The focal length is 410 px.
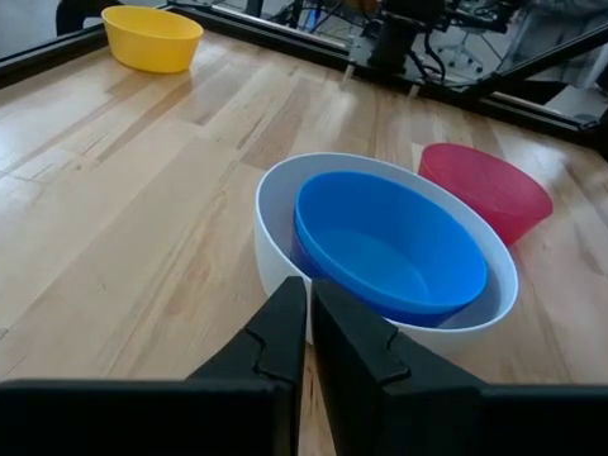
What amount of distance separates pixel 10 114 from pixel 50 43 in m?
0.168

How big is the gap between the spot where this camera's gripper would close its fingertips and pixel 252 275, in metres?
0.168

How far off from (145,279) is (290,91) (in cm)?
38.7

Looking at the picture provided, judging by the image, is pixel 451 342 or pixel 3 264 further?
pixel 3 264

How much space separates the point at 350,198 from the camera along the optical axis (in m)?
0.304

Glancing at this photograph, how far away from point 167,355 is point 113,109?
11.33 inches

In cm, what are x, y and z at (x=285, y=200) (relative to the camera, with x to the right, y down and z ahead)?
(-1.3, -1.8, 27.7)

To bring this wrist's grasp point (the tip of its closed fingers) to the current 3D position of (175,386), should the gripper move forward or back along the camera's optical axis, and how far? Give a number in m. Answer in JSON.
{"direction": "back", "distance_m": 0.077}

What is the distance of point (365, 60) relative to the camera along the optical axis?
67.9 centimetres

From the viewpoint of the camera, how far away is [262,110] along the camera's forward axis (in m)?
0.483

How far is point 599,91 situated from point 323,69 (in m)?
0.467

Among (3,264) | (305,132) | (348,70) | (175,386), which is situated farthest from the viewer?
(348,70)

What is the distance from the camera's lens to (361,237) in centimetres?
31.1

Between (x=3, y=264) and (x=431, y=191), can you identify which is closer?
(x=3, y=264)

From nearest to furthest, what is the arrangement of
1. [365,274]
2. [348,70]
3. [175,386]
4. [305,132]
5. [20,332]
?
[175,386]
[20,332]
[365,274]
[305,132]
[348,70]

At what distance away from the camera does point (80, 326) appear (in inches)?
8.21

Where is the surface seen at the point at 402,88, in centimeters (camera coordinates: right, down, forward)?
(16.1, -23.2, 69.3)

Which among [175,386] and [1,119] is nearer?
[175,386]

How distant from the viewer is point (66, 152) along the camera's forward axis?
12.59 inches

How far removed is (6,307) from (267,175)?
0.534ft

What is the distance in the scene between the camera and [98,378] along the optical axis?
0.625ft

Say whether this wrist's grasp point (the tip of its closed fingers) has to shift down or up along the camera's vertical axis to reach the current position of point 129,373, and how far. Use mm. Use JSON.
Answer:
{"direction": "down", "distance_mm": 52}

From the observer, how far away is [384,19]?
2.139 ft

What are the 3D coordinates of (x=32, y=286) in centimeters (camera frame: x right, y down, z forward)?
(-15.3, 3.3, 21.8)

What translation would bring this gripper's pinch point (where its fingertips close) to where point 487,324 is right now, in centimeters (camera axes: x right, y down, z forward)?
(8.6, 2.7, 9.5)

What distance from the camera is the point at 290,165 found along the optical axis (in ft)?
0.915

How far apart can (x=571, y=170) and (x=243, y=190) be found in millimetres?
503
